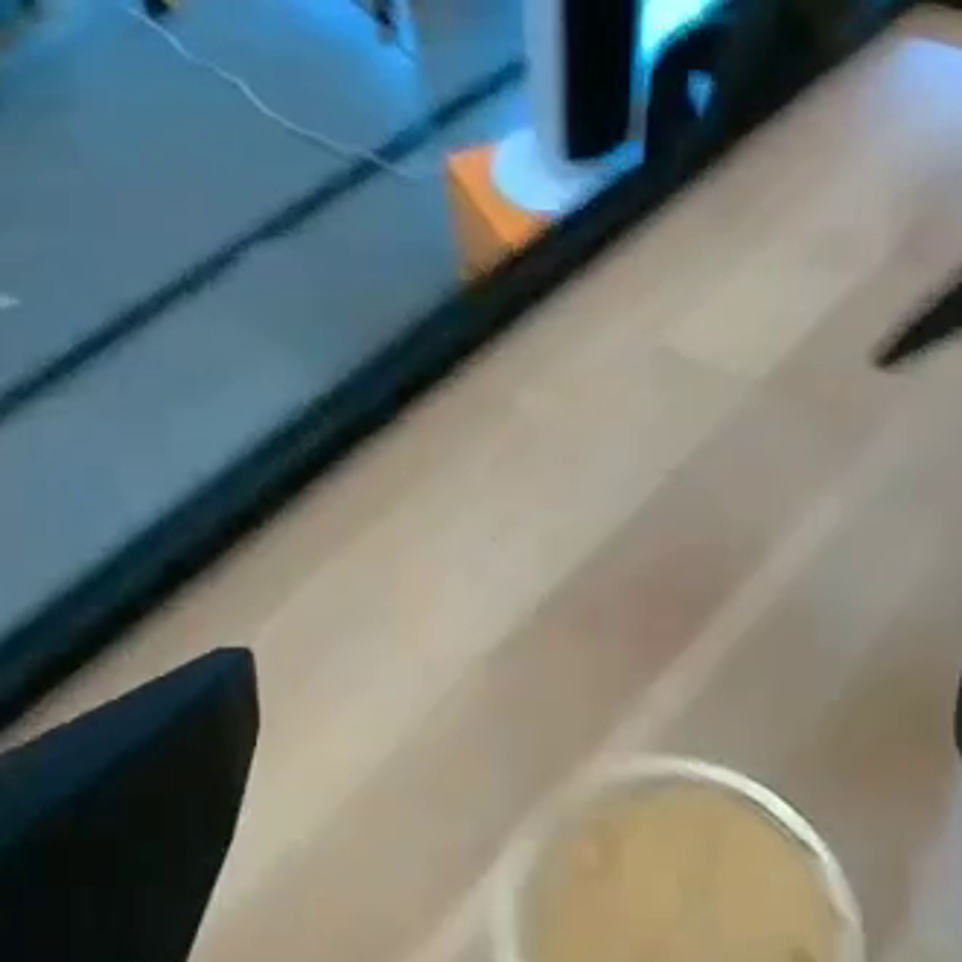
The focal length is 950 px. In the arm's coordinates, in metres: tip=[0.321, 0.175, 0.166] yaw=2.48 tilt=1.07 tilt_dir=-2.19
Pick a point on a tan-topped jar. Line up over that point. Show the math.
Tan-topped jar: pixel (680, 905)
Going straight down, the gripper lands at: (589, 904)
Error right in the picture ~ 0.016 m
Error up in the picture ~ 0.000 m
Picture right, in the arm's axes = (cos(yaw), sin(yaw)) = (cos(2.48), sin(2.48)) = (-0.789, 0.614)
Picture up, in the arm's axes = (-sin(yaw), cos(yaw)) = (-0.614, -0.789)
Move = error right * picture right + error up * picture up = 0.016 * (-0.789, 0.614) + 0.000 * (-0.614, -0.789) = (-0.013, 0.010) m
Target = tip + move = (0.321, 0.175) + (-0.013, 0.010) = (0.308, 0.185) m
Distance to move = sqrt((-0.013)**2 + 0.010**2) = 0.016 m
Lined up before moving (within 0.02 m)? 0.016 < 0.02, so yes
